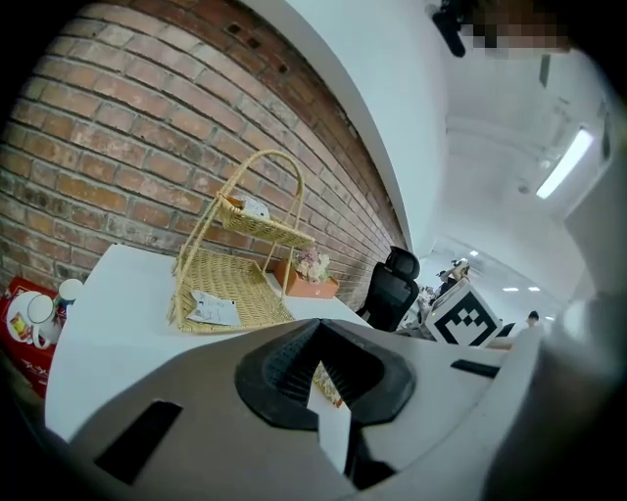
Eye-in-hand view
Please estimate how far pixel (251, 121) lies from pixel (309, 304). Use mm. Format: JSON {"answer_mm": 591}
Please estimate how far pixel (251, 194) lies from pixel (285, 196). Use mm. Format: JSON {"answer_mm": 120}
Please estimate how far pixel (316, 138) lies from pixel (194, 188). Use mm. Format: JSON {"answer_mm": 421}
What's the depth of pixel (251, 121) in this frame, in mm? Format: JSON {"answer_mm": 304}
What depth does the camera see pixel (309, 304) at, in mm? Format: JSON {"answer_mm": 499}
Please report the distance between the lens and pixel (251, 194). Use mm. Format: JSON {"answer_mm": 403}
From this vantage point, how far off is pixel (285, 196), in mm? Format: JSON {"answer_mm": 483}
